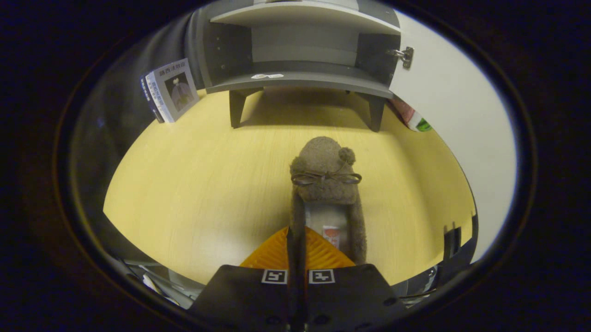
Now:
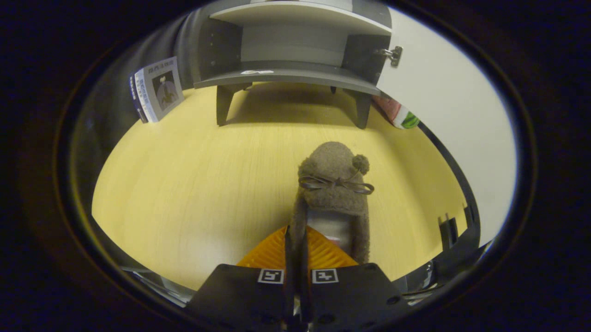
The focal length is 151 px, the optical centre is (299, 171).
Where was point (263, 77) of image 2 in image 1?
[273, 81]
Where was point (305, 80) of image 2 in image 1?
[316, 83]
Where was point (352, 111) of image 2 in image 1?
[366, 114]
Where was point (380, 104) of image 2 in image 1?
[396, 106]
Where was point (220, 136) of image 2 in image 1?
[235, 138]
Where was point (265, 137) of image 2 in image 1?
[278, 140]
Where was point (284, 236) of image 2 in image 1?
[285, 237]
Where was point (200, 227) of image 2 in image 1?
[212, 224]
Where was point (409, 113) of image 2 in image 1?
[421, 115]
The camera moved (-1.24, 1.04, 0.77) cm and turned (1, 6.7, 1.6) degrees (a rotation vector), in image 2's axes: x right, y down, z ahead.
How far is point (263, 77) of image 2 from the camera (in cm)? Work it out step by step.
Match in image 1: (273, 81)
Lens distortion: too large to triangulate
Depth by eye ≈ 19.6 cm
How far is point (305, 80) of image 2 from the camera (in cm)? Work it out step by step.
Match in image 1: (316, 83)
Lens distortion: too large to triangulate
Depth by eye ≈ 21.0 cm
